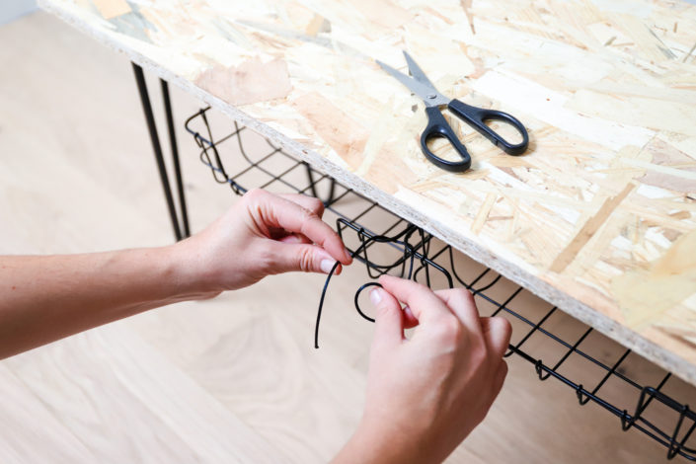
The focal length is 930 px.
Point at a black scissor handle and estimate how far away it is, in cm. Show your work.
Pixel: (488, 131)
Edge pixels: (449, 102), (527, 145)
Size in pixels = sqrt((527 - 449)**2 + (145 - 102)**2) = 89 px
Real size ~ 8.3 cm
Distance from the camera = focal length * real size / size in pixels = 930 * 8.3 / 89 = 86.7 cm
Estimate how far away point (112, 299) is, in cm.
92.6
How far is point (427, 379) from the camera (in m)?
0.760
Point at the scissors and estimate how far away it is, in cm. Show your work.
Pixel: (460, 113)
Edge pixels: (377, 63), (519, 154)
Size in pixels = sqrt((519 - 377)**2 + (154 - 63)**2) = 169 px
Real size ~ 15.6 cm
Distance from the camera = focal length * real size / size in pixels = 930 * 15.6 / 169 = 85.8 cm
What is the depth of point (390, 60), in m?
0.941
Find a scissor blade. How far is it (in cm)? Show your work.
Pixel: (417, 87)
Edge pixels: (376, 60), (445, 104)
Size in pixels = sqrt((445 - 376)**2 + (104 - 60)**2) = 82 px
Real size ~ 7.8 cm
Distance from the camera = focal length * real size / size in pixels = 930 * 7.8 / 82 = 88.5 cm
